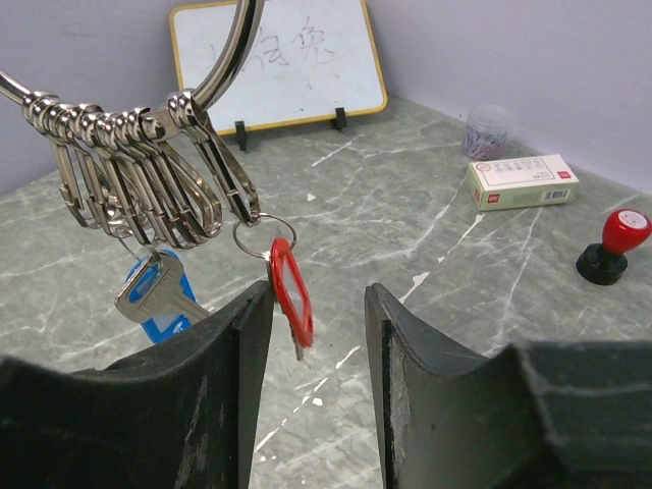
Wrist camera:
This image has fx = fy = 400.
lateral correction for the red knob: Right 26.7 cm.
